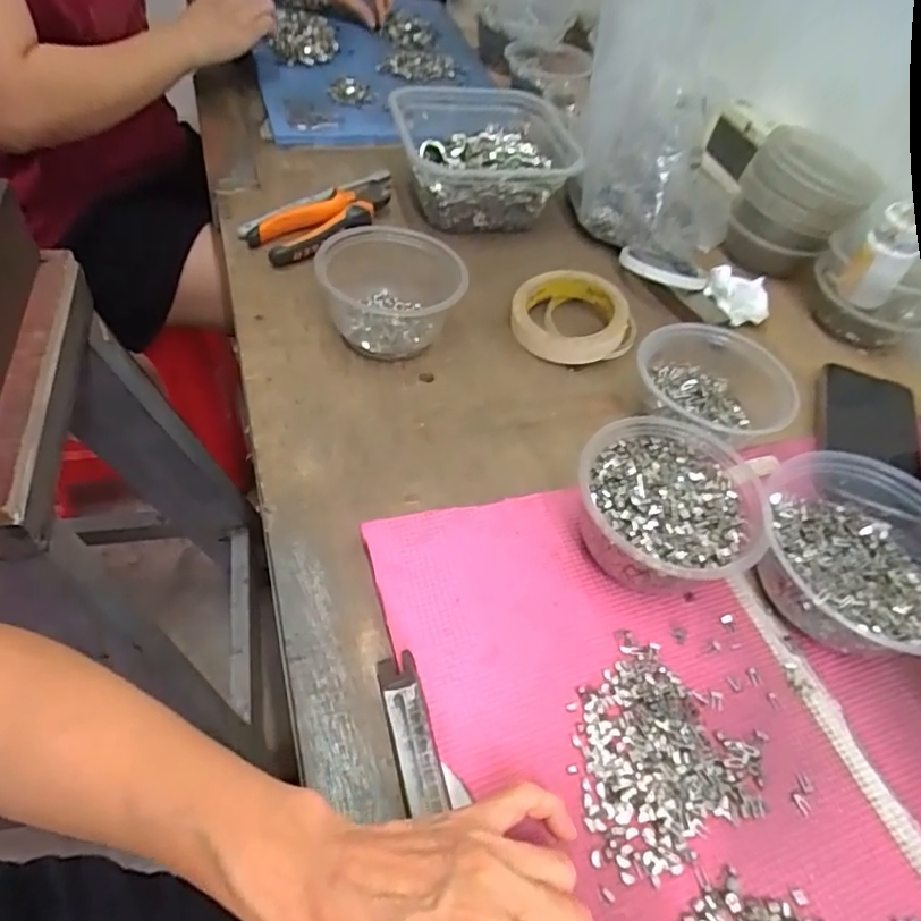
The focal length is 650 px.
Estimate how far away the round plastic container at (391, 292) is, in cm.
53.5
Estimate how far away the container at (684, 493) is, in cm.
41.8
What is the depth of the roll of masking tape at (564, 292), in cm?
57.5
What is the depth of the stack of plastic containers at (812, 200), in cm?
65.5
